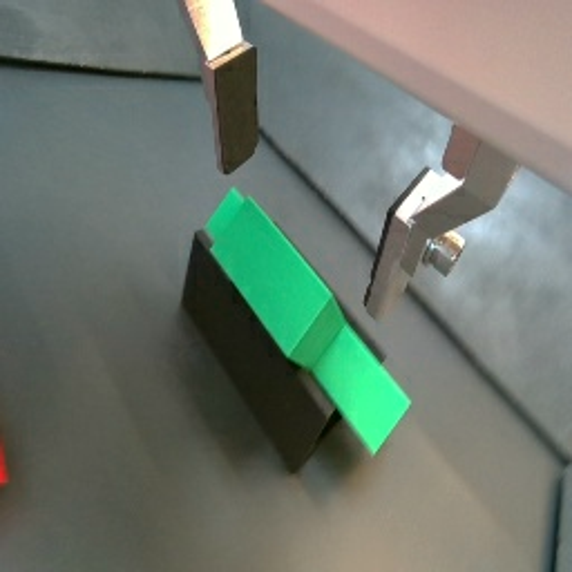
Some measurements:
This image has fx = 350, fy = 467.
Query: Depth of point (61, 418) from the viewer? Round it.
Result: About 18 cm
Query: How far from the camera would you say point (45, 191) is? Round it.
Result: About 26 cm
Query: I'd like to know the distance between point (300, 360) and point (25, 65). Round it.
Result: About 38 cm
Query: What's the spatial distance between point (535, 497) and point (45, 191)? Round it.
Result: About 42 cm
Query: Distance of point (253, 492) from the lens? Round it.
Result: About 19 cm
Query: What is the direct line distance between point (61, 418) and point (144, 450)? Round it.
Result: About 4 cm
